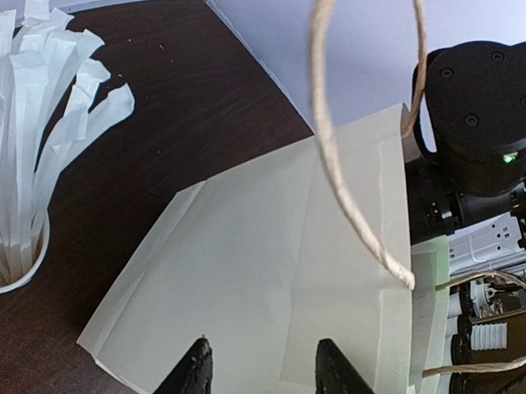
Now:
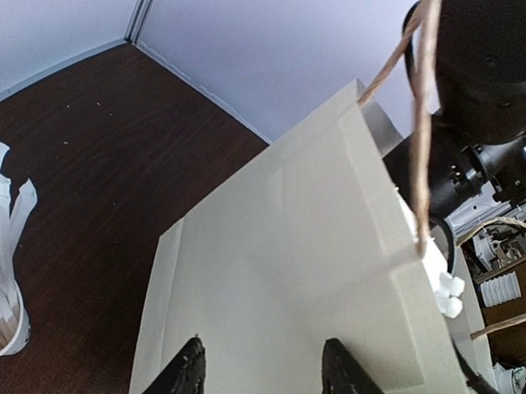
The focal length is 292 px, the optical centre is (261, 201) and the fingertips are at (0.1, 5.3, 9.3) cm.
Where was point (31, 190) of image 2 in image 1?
[126, 99]
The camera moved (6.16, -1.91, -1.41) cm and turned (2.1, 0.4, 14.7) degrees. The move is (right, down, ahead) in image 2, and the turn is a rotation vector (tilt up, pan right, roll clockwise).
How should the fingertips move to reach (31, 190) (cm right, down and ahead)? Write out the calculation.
In image 1: (126, 99)
Lens distortion: too large to triangulate
Depth by eye: about 13.3 cm
Right of the camera: about -13.3 cm
Down from the camera: about -0.6 cm
Offset = (right, down, depth) - fingertips = (-13.3, -0.6, 13.3) - (0.1, 5.3, 9.3) = (-13.4, -5.9, 4.0) cm
Would the fingertips close on that exact spot? no
